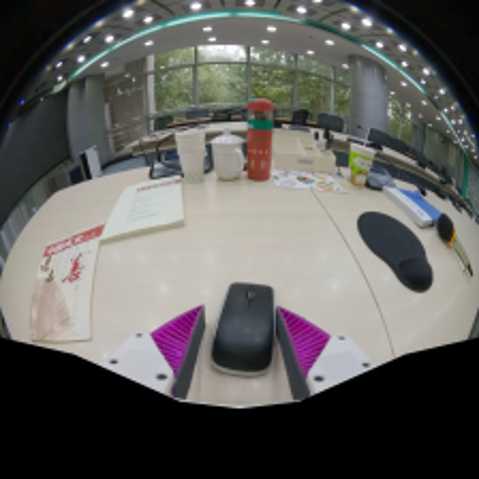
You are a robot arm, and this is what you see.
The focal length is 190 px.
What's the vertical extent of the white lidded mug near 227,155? It stands 113 millimetres high.
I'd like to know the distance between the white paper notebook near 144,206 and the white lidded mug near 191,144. 190 millimetres or so.
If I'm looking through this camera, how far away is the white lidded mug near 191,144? That's 412 millimetres.
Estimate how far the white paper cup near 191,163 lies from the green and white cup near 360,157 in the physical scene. That's roughly 473 millimetres.
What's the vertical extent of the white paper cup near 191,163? It stands 83 millimetres high.
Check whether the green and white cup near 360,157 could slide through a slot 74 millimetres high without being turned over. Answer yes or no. No.
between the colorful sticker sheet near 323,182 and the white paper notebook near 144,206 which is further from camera The colorful sticker sheet, by depth.
